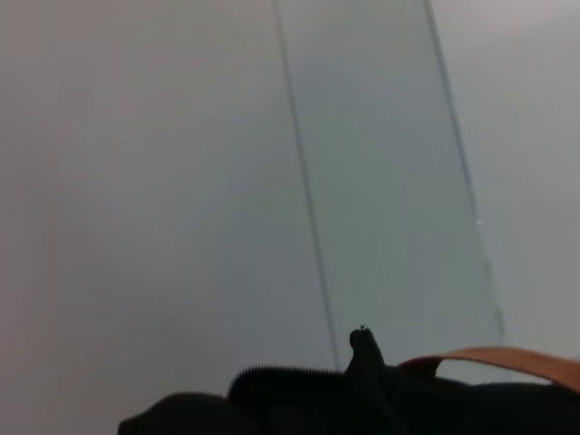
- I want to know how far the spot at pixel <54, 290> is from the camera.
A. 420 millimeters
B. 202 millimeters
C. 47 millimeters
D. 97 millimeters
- A.
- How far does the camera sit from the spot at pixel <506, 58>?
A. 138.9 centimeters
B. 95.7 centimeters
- B.
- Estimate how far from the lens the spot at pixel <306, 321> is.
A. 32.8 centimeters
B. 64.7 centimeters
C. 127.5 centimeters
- B.
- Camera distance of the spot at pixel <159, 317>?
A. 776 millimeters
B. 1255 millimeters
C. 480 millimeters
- C.
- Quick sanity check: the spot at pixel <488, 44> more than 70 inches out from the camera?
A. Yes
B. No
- B.
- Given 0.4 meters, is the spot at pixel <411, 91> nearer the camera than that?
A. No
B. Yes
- A.
